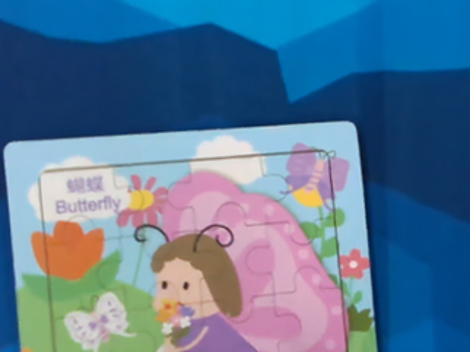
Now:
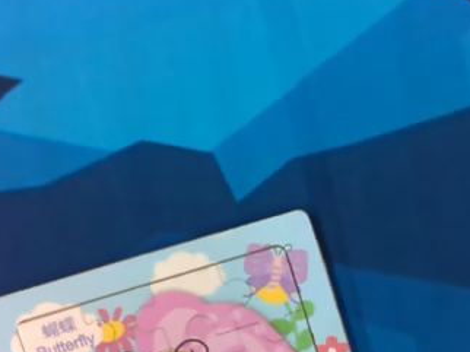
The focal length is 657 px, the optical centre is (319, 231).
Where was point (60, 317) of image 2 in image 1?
[89, 175]
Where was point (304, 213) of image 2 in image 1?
[353, 126]
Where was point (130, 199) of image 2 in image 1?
[186, 75]
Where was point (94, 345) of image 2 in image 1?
[118, 210]
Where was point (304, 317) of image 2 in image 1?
[333, 225]
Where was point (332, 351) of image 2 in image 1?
[353, 264]
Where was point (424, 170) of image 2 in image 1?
[466, 112]
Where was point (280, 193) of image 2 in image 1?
[333, 102]
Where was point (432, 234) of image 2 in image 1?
[464, 173]
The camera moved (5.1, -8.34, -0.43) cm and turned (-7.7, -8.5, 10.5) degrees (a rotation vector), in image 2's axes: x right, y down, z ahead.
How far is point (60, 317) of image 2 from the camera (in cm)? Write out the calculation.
Match in image 1: (89, 175)
Lens distortion: small
With the camera's turn undone = (89, 175) rotated by (7.7, 8.5, -10.5) degrees = (177, 122)
Disparity in y = 122 - 317 = -195 px
Pixels from centre = 122 - 231 = -109 px
Depth = (focal length × move down - pixels from centre × move ahead) / disparity = (657 × (-8.34) - (-109) × (-0.43)) / (-195) = (-5479.38 - 46.87) / (-195) = -5526.25 / (-195) = 28.3 cm
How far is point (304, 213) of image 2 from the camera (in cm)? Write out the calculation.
Match in image 1: (353, 126)
Lens distortion: small
With the camera's turn undone = (353, 126) rotated by (7.7, 8.5, -10.5) degrees = (425, 17)
Disparity in y = 17 - 213 = -196 px
Pixels from centre = 17 - 231 = -214 px
Depth = (focal length × move down - pixels from centre × move ahead) / disparity = (657 × (-8.34) - (-214) × (-0.43)) / (-196) = (-5479.38 - 92.02) / (-196) = -5571.4 / (-196) = 28.4 cm
